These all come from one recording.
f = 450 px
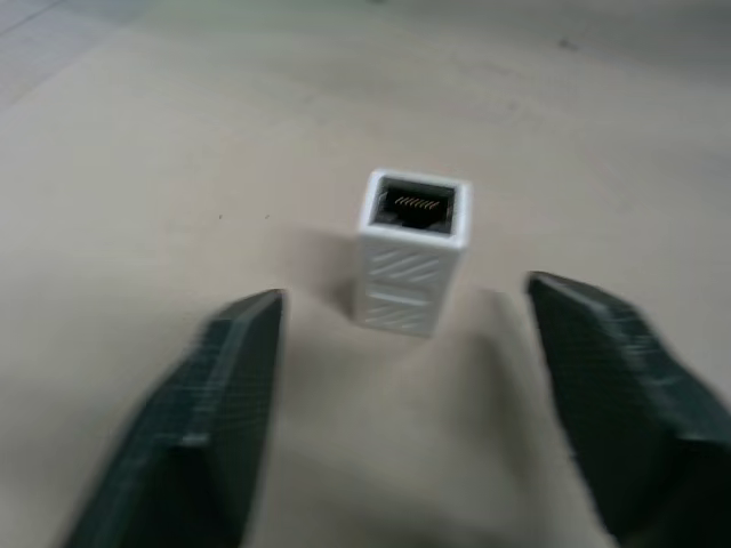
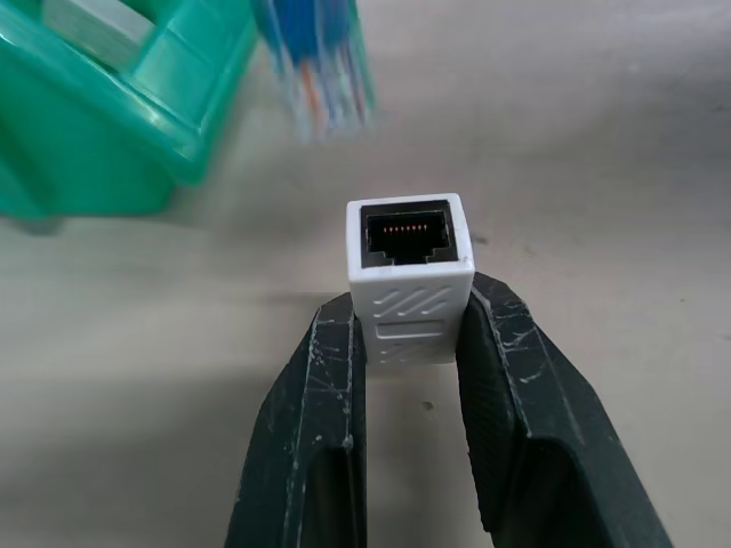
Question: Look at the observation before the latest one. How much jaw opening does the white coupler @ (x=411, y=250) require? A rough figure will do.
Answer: 19 millimeters

